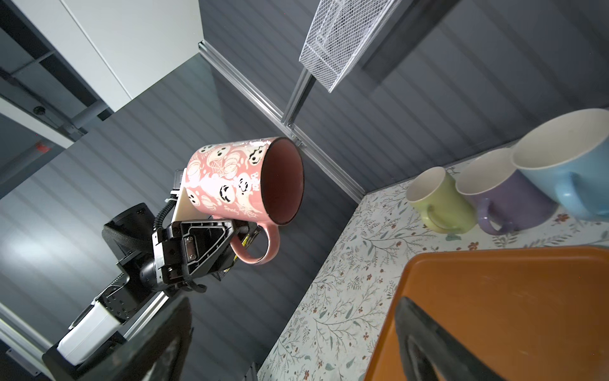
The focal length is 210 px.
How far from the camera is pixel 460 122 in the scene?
50.6 cm

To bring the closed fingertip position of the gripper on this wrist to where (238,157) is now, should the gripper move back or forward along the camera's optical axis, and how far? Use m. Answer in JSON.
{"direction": "forward", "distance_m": 0.124}

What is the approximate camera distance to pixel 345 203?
973mm

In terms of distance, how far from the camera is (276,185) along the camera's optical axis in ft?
0.883

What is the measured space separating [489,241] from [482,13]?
1.170ft

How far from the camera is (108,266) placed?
2.248 ft

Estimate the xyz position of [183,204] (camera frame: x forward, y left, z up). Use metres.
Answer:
(0.286, 0.147, -0.024)

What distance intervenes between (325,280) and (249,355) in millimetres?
366

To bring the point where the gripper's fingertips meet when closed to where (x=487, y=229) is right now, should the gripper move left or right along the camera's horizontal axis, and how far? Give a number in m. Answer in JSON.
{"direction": "right", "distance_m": 0.270}

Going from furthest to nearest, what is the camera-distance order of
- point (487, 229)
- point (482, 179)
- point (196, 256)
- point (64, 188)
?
point (64, 188), point (482, 179), point (487, 229), point (196, 256)

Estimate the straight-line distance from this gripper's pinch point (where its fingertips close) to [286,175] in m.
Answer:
0.182

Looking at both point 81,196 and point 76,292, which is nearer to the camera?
point 76,292

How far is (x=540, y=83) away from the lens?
37.8 centimetres

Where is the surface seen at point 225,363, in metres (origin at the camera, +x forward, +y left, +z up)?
(0.716, 0.229, -0.558)

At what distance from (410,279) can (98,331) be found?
1.816 ft

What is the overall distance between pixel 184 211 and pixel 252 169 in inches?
5.57

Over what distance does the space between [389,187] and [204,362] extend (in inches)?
32.92

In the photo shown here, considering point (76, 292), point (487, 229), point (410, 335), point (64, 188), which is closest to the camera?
point (410, 335)

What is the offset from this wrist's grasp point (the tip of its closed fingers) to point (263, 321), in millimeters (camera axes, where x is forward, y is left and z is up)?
(680, 109, -410)

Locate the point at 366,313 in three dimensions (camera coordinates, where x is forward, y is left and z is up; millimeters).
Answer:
(454, -156, -255)

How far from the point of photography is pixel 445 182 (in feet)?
1.188

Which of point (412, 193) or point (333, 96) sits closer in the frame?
point (412, 193)

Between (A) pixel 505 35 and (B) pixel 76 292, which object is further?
(B) pixel 76 292

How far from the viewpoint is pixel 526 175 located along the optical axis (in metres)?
0.262

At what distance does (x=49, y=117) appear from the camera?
2104mm

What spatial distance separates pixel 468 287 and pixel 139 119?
103.4cm

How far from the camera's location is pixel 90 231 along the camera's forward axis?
690mm
